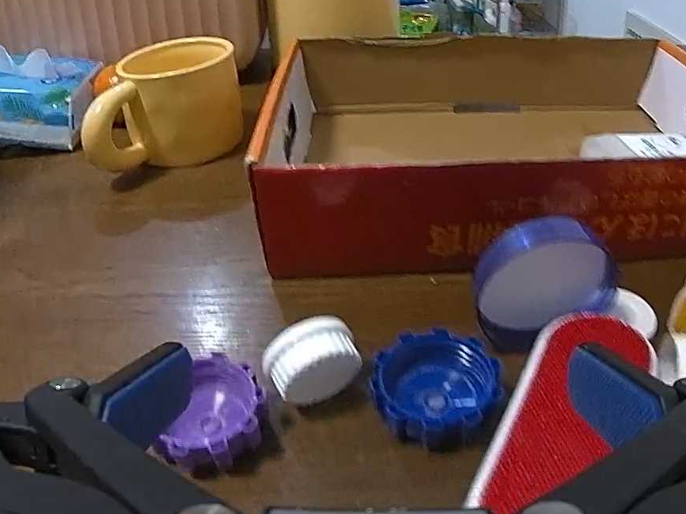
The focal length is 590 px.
Prompt: Would an on-camera flash light the yellow ceramic mug less strongly than the white ribbed plastic cap at column 312, row 358?
Response: yes

Prompt: If your eyes travel up the frame, which of the white ribbed plastic cap at column 312, row 358 or the yellow ceramic mug is the final one they meet?
Response: the yellow ceramic mug

Prompt: Scanning the photo bottom row first and moving up, which gets encountered later, the yellow ceramic mug or the white ribbed plastic cap at column 312, row 358?
Response: the yellow ceramic mug

Prompt: Compared with the white ribbed plastic cap at column 312, row 358, is the yellow ceramic mug the object that calls for a narrower grip from the robot hand?
Response: no

Prompt: If the white ribbed plastic cap at column 312, row 358 and the yellow ceramic mug were packed in a box in reverse order from how the photo shows them, which side would the white ribbed plastic cap at column 312, row 358 be on, right or left?
Response: left

Prompt: If a lidar swept both from the same distance, which of the white ribbed plastic cap at column 312, row 358 or the yellow ceramic mug would it hit with more beams?
Response: the yellow ceramic mug

